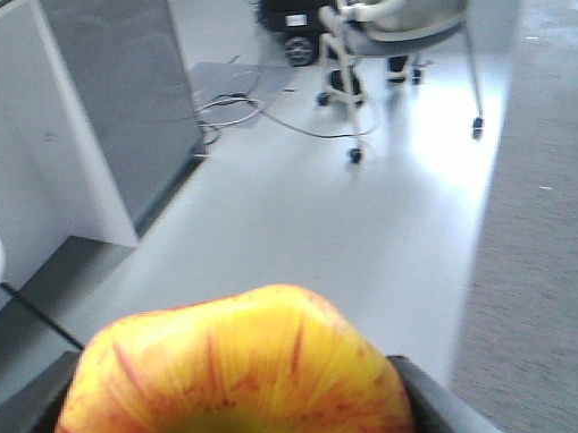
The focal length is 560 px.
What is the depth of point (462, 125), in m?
2.320
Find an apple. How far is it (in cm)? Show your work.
Pixel: (235, 419)
Edge pixels: (60, 414), (411, 414)
Size in the image = 411 - 60 = 351 px
Physical size: about 5.8 cm
Distance = focal length * physical size / size in the image = 560 * 5.8 / 351 = 9.3 cm
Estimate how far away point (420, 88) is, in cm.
259.9
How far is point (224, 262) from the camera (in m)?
1.947
